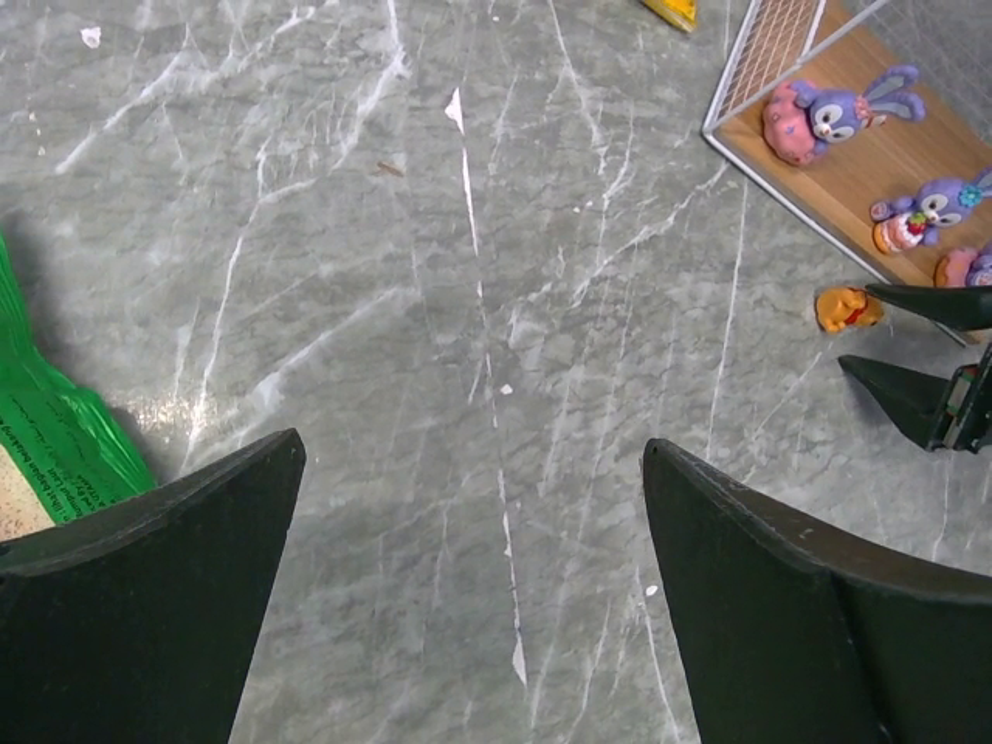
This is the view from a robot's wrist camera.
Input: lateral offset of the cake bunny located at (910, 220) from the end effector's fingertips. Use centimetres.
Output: Right 29.9 centimetres
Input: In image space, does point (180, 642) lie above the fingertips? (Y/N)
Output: N
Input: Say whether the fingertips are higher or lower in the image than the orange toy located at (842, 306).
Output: Lower
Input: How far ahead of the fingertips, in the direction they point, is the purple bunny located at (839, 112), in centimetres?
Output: 29.0 centimetres
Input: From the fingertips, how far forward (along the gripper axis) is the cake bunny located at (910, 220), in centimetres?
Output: 28.0 centimetres
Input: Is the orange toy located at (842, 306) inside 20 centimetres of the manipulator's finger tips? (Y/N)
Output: N
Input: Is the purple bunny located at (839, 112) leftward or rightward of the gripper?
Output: Right
